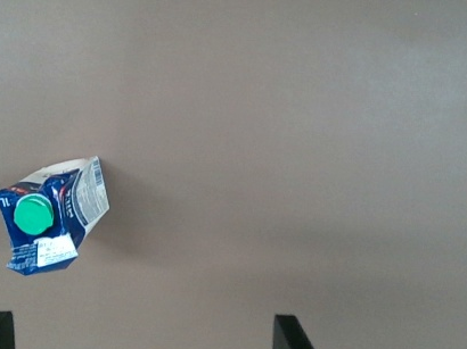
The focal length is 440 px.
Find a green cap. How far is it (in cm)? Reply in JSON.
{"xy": [33, 217], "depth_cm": 37.4}
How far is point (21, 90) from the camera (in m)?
0.548
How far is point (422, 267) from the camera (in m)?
0.592
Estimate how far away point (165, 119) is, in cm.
55.8
